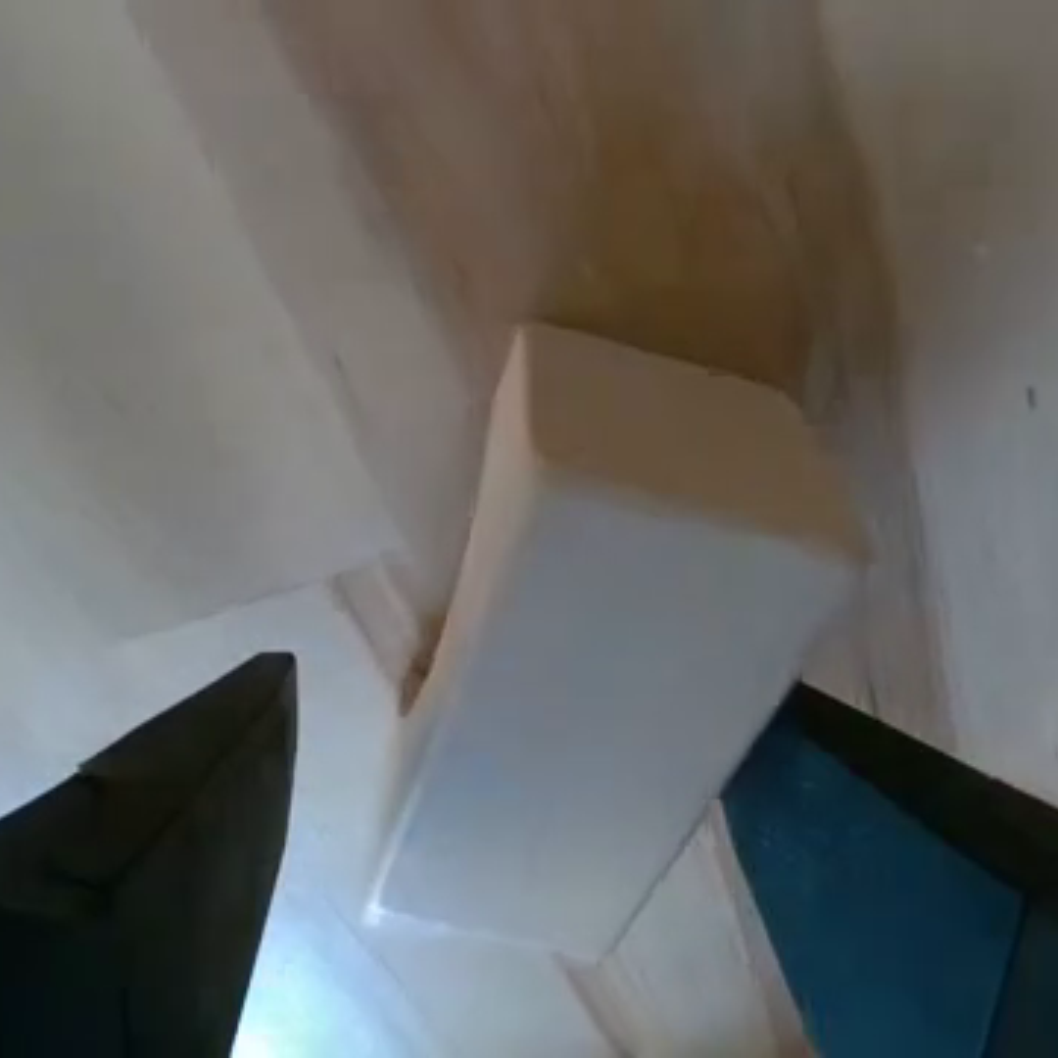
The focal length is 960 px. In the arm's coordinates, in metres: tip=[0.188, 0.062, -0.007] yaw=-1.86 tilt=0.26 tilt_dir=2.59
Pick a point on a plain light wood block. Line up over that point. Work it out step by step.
Plain light wood block: at (665, 553)
Going straight down, the gripper lands at: (520, 704)
Offset right in the picture: about 0.010 m
Offset up in the picture: about 0.033 m
Picture right, in the arm's axes = (cos(yaw), sin(yaw)) = (cos(-1.86), sin(-1.86)) = (-0.285, -0.958)
Picture up, in the arm's axes = (-sin(yaw), cos(yaw)) = (0.958, -0.285)
Move = offset right * picture right + offset up * picture up = 0.010 * (-0.285, -0.958) + 0.033 * (0.958, -0.285) = (0.029, -0.019) m
New position = tip + move = (0.188, 0.062) + (0.029, -0.019) = (0.217, 0.043) m
Distance to move = sqrt(0.029^2 + (-0.019)^2) = 0.035 m
Lined up before the move (within 0.02 m)? 0.035 >= 0.02, so no
